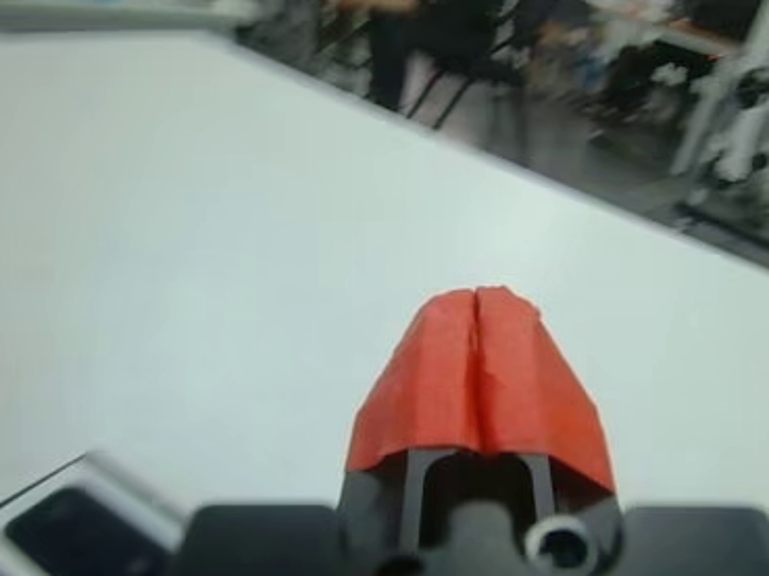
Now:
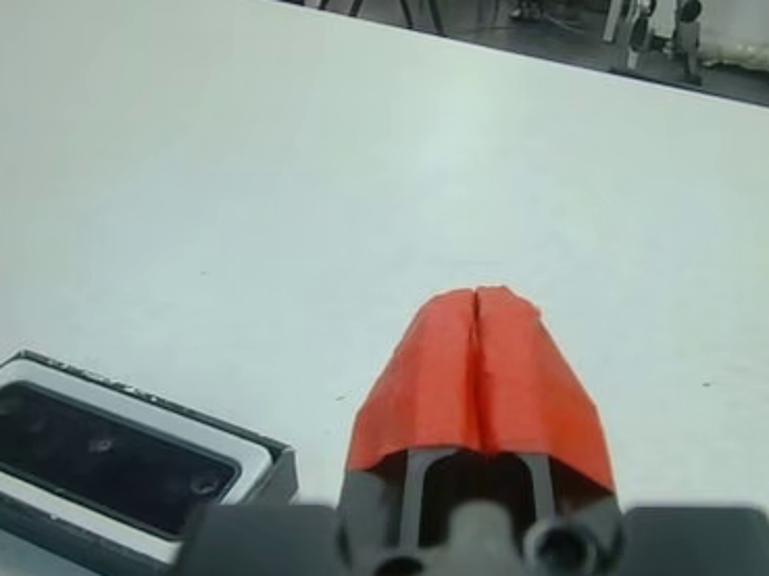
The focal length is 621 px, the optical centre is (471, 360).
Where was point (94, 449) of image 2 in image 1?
[131, 570]
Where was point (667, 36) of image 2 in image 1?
[734, 180]
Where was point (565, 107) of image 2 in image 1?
[626, 265]
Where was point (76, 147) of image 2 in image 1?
[174, 235]
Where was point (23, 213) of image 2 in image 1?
[115, 297]
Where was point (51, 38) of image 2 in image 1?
[174, 121]
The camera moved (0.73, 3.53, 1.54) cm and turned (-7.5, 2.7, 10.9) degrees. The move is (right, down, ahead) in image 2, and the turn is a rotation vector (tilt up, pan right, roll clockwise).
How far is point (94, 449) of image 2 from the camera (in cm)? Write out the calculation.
In image 1: (131, 570)
Lens distortion: small
Without the rotation = (131, 570) rotated by (7.5, -2.7, -10.9) degrees = (145, 549)
Disparity in y = 549 − 449 = 100 px
Pixels from centre = 549 − 360 = 189 px
Depth = (focal length × move down − pixels from centre × move ahead) / disparity = (621 × 3.53 − 189 × 1.54) / 100 = (2192.13 − 291.06) / 100 = 1901.07 / 100 = 19.0 cm
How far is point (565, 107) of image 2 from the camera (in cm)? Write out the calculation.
In image 1: (626, 265)
Lens distortion: small
Without the rotation = (626, 265) rotated by (7.5, -2.7, -10.9) degrees = (571, 156)
Disparity in y = 156 − 107 = 49 px
Pixels from centre = 156 − 360 = -204 px
Depth = (focal length × move down − pixels from centre × move ahead) / disparity = (621 × 3.53 − (-204) × 1.54) / 49 = (2192.13 − (-314.16)) / 49 = 2506.29 / 49 = 51.1 cm
